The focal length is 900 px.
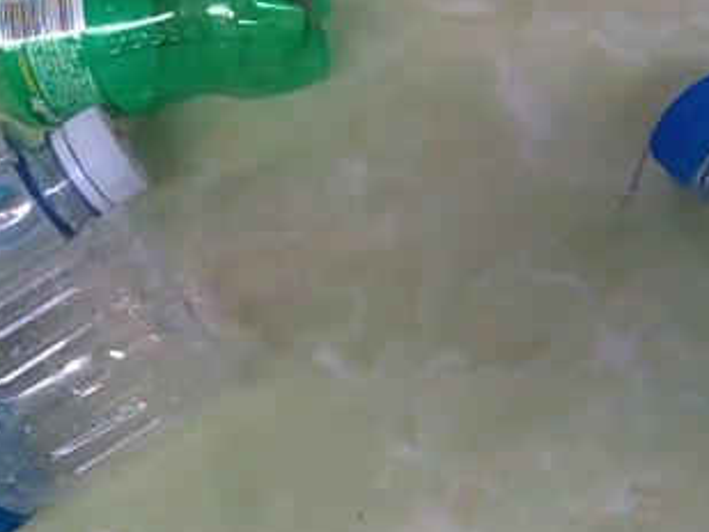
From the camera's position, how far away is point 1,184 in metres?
0.26

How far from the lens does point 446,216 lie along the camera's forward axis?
0.28m

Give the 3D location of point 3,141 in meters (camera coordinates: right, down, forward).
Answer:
(-0.107, -0.038, 0.261)

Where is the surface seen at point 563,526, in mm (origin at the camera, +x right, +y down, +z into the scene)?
(53, 67, 243)

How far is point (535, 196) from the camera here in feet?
0.91

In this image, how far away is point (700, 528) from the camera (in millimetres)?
238

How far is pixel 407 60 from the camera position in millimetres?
302

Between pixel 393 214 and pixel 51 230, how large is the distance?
105 mm

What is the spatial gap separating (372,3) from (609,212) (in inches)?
4.35

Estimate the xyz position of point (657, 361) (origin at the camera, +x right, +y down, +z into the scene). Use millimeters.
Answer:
(81, 25, 254)

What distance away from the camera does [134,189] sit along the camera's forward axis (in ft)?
0.89

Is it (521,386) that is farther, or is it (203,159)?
(203,159)

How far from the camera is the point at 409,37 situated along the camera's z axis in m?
0.30

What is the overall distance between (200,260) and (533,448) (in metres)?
0.12

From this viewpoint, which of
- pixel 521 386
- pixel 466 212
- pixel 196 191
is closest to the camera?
pixel 521 386

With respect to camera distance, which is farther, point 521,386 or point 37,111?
point 37,111

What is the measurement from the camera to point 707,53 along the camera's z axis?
0.28 metres

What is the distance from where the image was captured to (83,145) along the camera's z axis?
0.861 ft

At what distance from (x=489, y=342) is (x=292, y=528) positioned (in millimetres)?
77

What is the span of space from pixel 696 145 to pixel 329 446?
0.420ft

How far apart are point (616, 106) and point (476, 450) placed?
0.11 meters

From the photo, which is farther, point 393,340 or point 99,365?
point 393,340

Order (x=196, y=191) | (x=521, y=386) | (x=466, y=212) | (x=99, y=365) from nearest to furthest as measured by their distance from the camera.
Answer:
(x=99, y=365) < (x=521, y=386) < (x=466, y=212) < (x=196, y=191)
